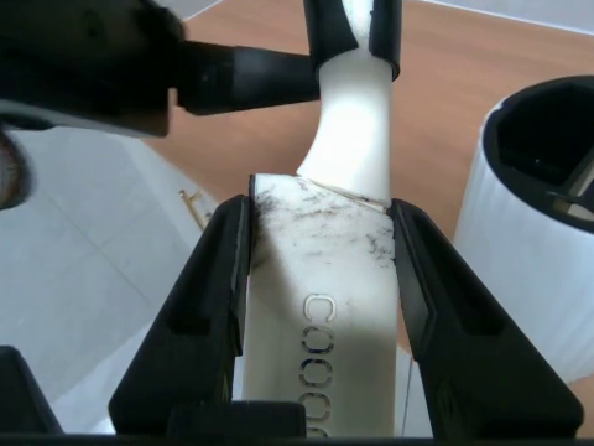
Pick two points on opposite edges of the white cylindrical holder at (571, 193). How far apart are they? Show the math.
Physical size ≈ 22.0 cm
Edge pixels: (571, 78), (571, 380)
Size in pixels = 380 - 78 = 302 px
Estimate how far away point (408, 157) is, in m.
0.563
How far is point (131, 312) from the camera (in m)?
1.281
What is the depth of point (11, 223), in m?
0.923
